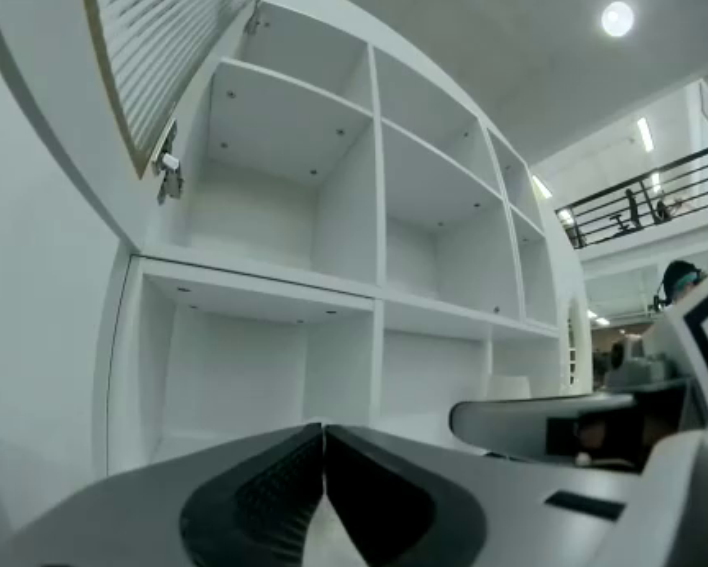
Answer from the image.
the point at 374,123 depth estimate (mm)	399
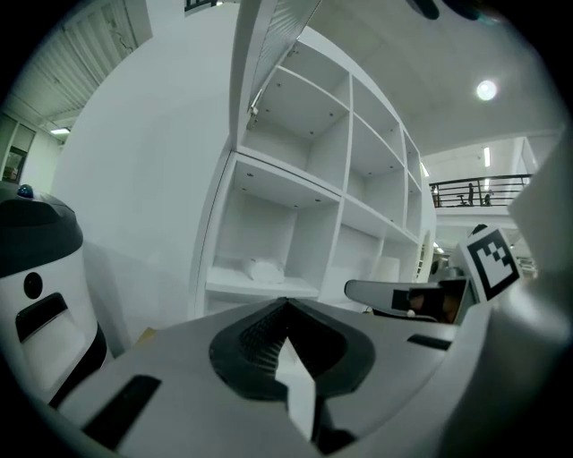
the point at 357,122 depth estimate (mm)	374
